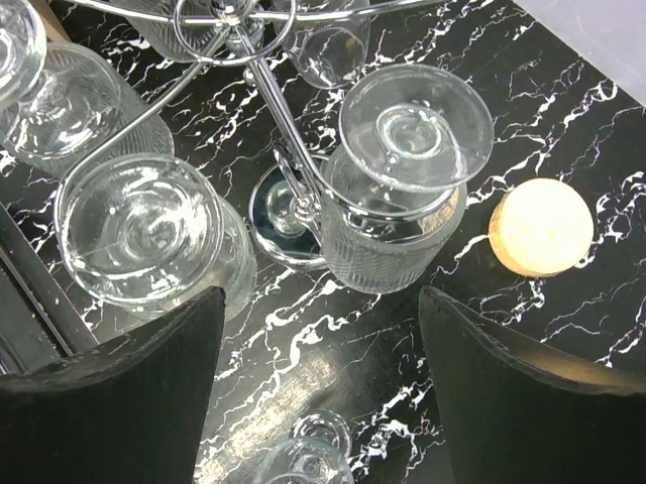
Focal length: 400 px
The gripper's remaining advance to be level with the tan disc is 8.4 inches.
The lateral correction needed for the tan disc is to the right.
